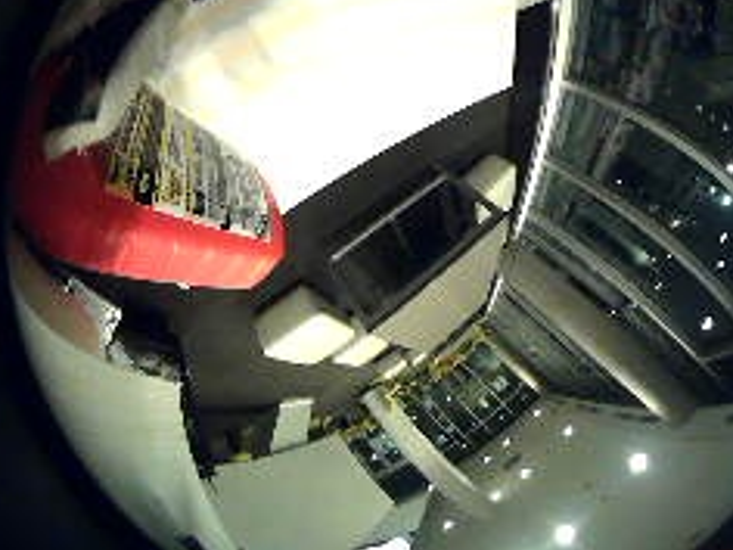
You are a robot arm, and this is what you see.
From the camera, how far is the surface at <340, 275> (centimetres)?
136.3
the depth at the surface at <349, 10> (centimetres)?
20.5
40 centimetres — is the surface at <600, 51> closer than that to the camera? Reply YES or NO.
NO.
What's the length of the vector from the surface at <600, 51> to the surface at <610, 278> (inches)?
101.7
